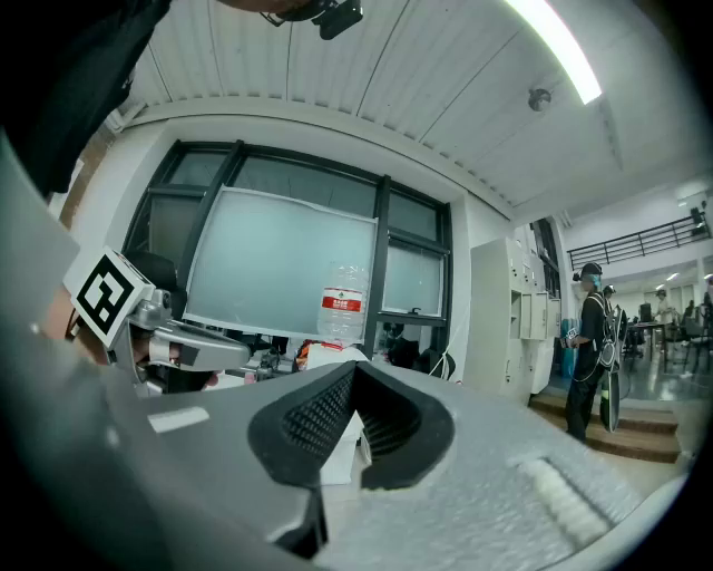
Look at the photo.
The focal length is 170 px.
For this image, determine the depth of the bottle.
roughly 78 centimeters
the depth at the spot at (260, 349)?
roughly 133 centimeters
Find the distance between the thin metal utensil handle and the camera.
This photo doesn't show any thin metal utensil handle.
